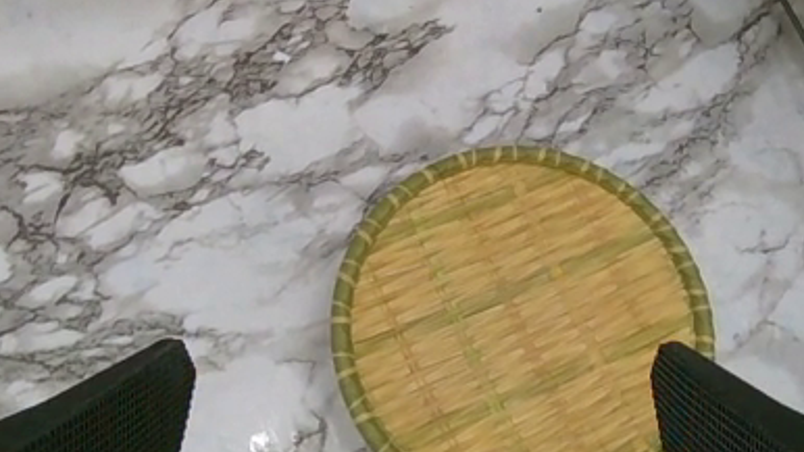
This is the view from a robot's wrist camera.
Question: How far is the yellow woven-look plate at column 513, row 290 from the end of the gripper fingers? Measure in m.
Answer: 0.243 meters

